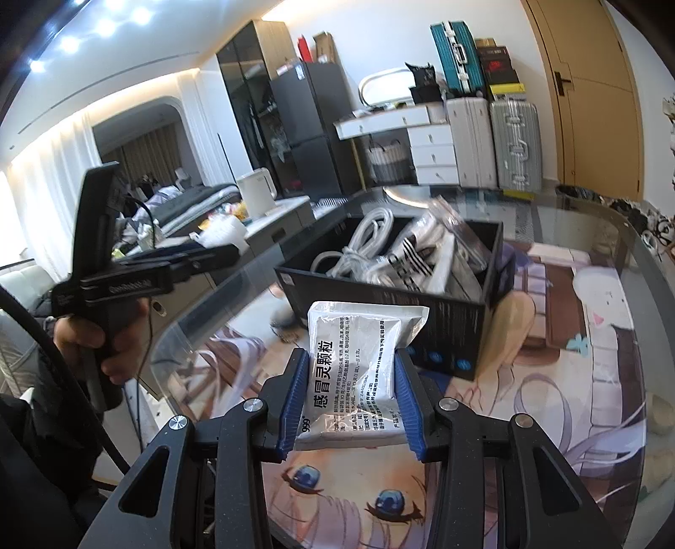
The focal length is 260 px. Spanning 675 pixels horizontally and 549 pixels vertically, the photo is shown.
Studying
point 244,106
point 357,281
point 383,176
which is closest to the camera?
point 357,281

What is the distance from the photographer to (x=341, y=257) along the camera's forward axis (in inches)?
9.85

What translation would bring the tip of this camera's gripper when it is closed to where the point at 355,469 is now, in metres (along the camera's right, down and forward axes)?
(0.002, 0.075, 0.007)

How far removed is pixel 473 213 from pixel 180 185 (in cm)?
444.4

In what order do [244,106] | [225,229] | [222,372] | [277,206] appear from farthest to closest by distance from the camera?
[244,106], [277,206], [222,372], [225,229]

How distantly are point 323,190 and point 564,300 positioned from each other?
2.48 meters

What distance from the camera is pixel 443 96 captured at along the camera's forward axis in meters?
1.38

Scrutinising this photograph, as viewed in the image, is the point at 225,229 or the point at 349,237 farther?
the point at 349,237

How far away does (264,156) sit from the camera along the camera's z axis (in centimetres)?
263.5

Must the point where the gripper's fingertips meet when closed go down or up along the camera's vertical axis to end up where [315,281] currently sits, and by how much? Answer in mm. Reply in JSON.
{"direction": "up", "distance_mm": 45}

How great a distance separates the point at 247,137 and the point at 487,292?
330.5 cm

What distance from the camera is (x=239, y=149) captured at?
2.70 m

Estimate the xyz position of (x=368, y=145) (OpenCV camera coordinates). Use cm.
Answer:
(17.2, -140.8, 219.8)

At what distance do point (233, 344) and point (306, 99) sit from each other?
239.1 cm

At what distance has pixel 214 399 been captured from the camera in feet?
0.67

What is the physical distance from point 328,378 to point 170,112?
499.6cm

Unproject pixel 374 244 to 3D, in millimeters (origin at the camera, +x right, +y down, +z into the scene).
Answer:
(23, -45, 241)

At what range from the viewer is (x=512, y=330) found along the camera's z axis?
190mm

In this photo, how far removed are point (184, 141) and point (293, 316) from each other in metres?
4.89

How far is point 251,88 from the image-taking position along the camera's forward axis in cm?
205.5

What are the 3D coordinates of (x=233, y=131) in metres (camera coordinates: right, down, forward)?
(-1.452, -2.014, 2.536)

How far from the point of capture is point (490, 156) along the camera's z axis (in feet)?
4.68

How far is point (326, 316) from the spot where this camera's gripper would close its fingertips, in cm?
2.7

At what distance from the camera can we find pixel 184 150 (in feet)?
11.01

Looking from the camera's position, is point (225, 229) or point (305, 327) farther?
point (305, 327)

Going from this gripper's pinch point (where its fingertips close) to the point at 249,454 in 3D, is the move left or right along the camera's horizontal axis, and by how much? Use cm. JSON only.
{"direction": "left", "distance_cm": 2.8}
